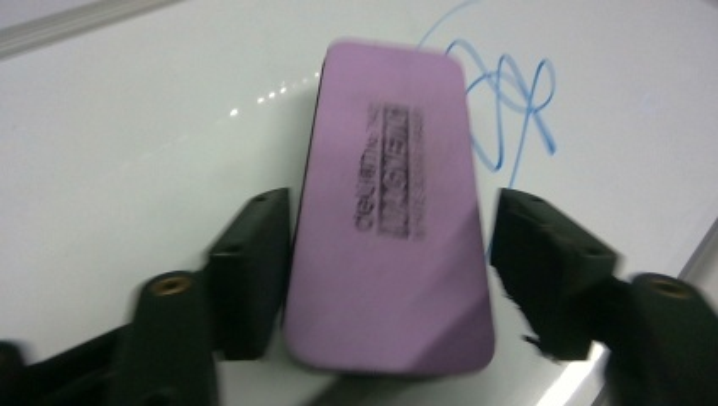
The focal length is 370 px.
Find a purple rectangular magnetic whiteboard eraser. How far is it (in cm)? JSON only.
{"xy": [386, 315], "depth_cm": 8.0}
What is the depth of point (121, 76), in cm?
15.3
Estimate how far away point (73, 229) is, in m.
0.119
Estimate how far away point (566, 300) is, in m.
0.069
